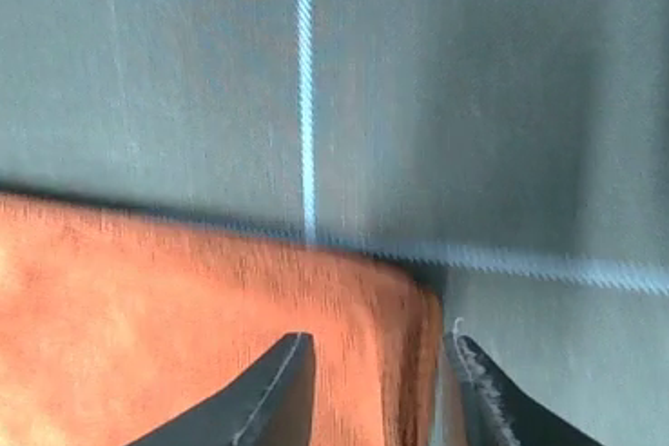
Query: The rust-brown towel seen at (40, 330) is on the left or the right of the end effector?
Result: Left, as far as I can tell.
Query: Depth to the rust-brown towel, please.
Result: 22.1 centimeters, roughly.
